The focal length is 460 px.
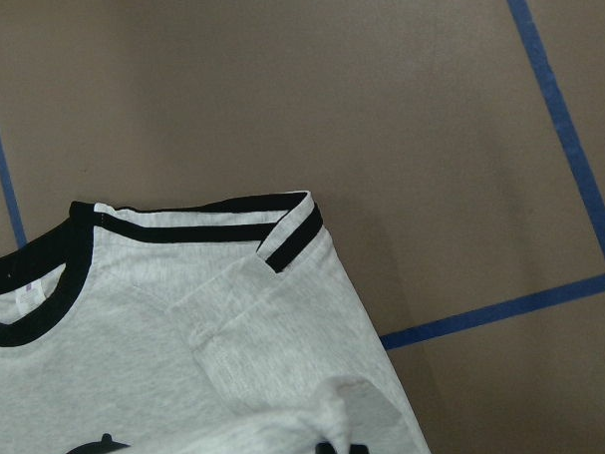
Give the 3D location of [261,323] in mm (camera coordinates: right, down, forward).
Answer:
(-28, 66, 314)

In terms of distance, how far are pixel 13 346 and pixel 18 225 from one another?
0.097 m

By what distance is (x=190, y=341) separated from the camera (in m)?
0.329

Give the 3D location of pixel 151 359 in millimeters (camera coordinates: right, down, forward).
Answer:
(-110, 97, 337)

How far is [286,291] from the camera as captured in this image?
30.5 centimetres

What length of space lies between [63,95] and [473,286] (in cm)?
33.4

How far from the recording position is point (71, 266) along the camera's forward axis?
0.357 m

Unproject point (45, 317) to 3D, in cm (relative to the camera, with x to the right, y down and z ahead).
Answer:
(-20.1, 7.1, 36.1)

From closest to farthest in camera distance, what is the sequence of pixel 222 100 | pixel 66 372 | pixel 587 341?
pixel 587 341, pixel 222 100, pixel 66 372

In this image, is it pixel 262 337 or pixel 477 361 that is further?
pixel 262 337

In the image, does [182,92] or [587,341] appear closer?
[587,341]

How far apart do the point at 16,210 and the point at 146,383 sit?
175 millimetres

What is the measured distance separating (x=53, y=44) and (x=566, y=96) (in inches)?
14.68

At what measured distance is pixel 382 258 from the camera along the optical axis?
0.978 feet

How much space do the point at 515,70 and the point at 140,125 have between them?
26.0 cm

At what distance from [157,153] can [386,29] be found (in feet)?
0.595

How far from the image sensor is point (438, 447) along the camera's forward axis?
28.8 centimetres

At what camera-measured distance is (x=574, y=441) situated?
0.885 ft

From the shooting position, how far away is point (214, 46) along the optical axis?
1.074ft

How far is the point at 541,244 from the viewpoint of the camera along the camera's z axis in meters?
0.276

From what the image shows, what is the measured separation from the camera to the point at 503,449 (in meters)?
0.279

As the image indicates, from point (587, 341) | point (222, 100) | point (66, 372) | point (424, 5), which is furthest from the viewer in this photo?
point (66, 372)
